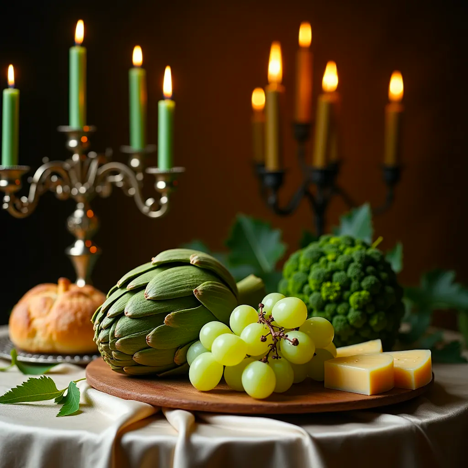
The bunch of green grapes seen at 262,348 is how far from the wooden serving platter seen at 238,400? Answer: roughly 0.043 metres
What's your best estimate of how long the bunch of green grapes is? Answer: roughly 0.111 metres
What's the yellow candle seen at 273,109's width? Answer: roughly 0.018 metres
0.2 metres of clearance, enough for the artichoke seen at 166,310? (Y/N) Answer: Y
What depth does the camera see the yellow candle seen at 273,109 at? Answer: roughly 1.141 metres
Need to know how long the yellow candle seen at 273,109 is before moving on. Answer: roughly 0.153 metres
